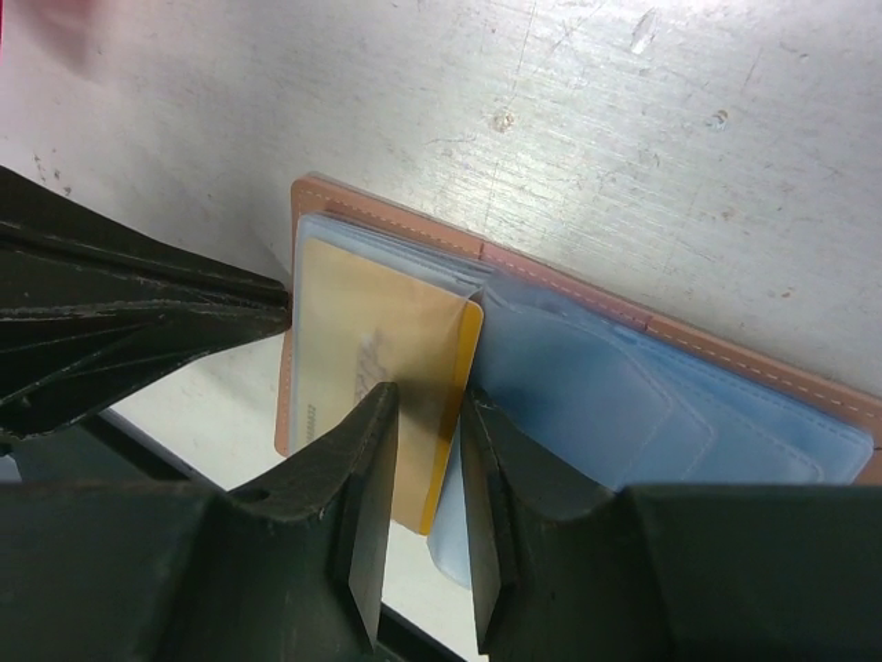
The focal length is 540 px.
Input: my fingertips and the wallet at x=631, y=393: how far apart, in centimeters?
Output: Approx. 5.4 cm.
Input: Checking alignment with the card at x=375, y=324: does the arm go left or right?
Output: Left.
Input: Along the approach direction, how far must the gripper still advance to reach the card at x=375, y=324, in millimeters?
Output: Approx. 12 mm.
